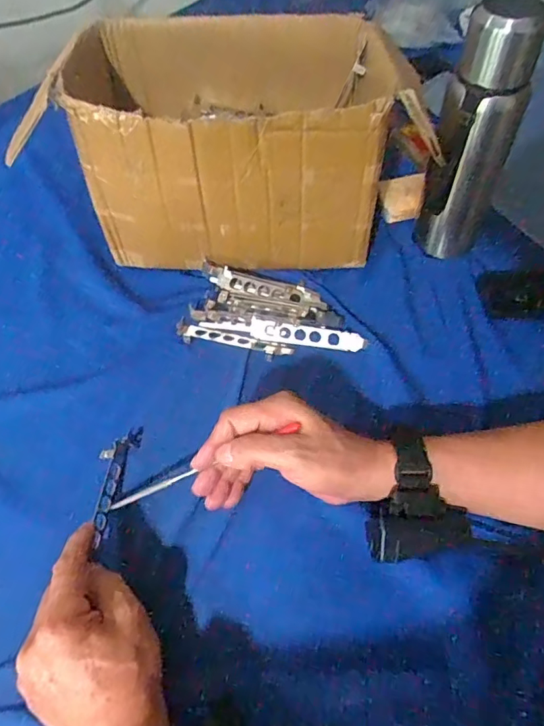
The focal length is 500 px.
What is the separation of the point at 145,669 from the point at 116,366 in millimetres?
273

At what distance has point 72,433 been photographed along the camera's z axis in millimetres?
465

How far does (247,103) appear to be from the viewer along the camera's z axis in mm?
636

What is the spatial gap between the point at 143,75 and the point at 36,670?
24.38 inches

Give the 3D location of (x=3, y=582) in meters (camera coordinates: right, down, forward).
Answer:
(-0.210, 0.171, 0.398)

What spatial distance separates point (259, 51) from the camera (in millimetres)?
554

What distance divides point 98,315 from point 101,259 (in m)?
0.08

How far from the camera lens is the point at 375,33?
49.7 cm

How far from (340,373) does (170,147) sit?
0.849ft

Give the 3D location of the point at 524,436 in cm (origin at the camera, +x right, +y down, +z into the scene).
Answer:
(19.5, 5.6, 38.1)

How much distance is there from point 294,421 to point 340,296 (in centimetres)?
21.8

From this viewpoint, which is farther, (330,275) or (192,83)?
(192,83)

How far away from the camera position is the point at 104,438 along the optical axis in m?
0.46

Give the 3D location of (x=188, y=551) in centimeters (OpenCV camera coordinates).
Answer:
(-6.7, 15.1, 40.3)

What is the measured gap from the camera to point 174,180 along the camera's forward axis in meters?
0.45

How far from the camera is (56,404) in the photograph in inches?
18.97

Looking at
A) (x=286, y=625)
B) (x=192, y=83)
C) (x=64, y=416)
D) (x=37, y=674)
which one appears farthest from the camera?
(x=192, y=83)

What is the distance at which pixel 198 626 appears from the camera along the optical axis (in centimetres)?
37.7

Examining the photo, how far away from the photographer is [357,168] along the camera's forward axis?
0.45 metres

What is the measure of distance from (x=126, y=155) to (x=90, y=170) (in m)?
0.05

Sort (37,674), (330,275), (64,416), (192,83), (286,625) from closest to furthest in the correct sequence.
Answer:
(37,674) < (286,625) < (64,416) < (330,275) < (192,83)

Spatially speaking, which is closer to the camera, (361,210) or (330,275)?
(361,210)

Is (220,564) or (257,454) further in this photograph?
(220,564)
